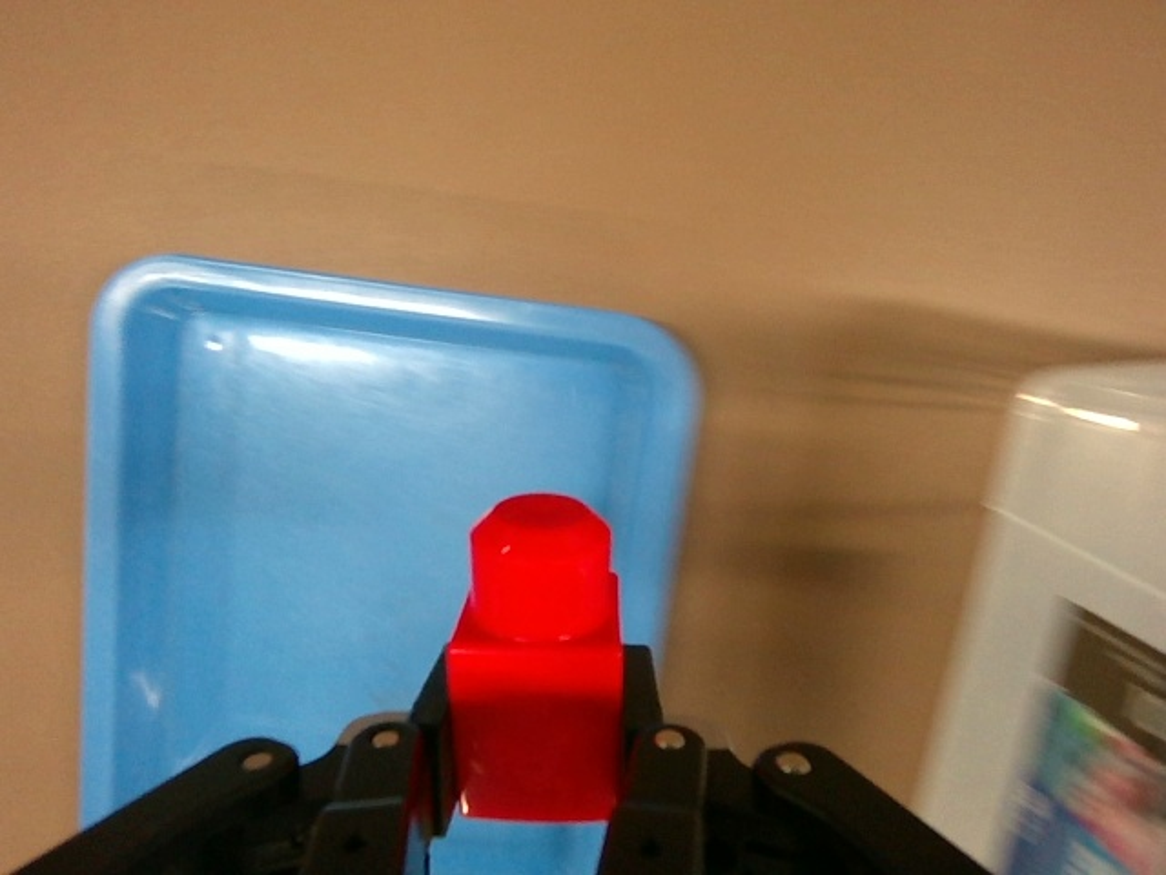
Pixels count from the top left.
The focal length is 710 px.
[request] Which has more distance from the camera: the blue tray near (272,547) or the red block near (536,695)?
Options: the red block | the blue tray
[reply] the blue tray
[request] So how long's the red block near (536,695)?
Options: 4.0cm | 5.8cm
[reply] 5.8cm
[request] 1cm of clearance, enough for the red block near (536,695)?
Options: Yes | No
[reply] No
